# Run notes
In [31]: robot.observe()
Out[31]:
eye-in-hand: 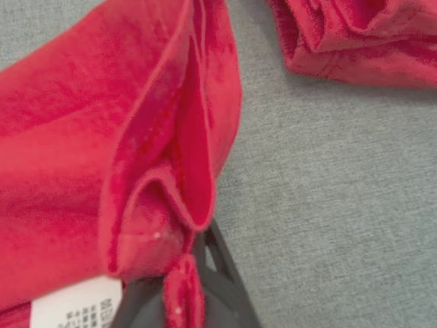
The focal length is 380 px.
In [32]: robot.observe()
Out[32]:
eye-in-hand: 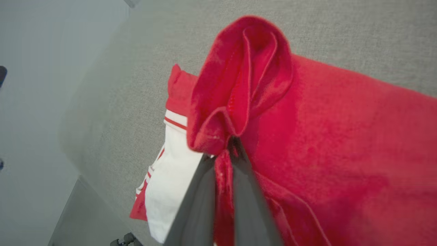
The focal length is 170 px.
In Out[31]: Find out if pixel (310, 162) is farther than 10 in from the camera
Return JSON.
{"result": false}

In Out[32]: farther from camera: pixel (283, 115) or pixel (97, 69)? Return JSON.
{"result": "pixel (97, 69)"}

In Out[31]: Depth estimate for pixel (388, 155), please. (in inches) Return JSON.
{"result_in": 6.6}

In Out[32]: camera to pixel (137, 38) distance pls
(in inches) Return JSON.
{"result_in": 13.8}

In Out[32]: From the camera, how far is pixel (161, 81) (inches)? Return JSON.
{"result_in": 9.8}

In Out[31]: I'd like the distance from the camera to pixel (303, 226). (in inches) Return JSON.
{"result_in": 5.9}

